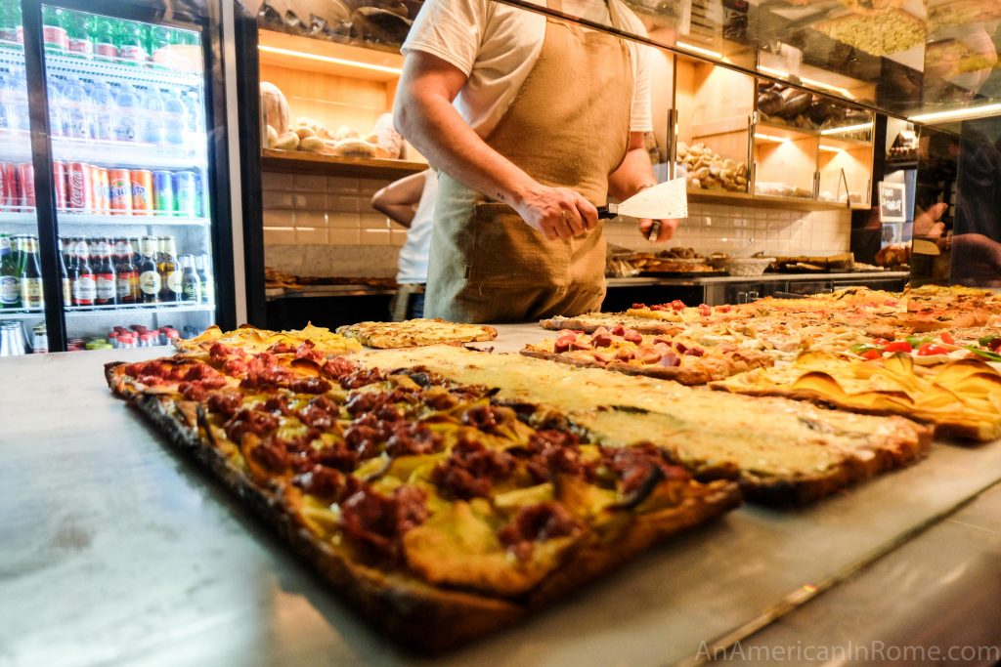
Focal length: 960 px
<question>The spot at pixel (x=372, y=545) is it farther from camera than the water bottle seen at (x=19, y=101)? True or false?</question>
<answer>False</answer>
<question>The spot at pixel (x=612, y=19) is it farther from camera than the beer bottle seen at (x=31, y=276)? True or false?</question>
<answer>False</answer>
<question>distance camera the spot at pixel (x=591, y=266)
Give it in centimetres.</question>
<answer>248.4 cm</answer>
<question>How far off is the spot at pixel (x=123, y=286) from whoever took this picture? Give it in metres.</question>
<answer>3.085 m</answer>
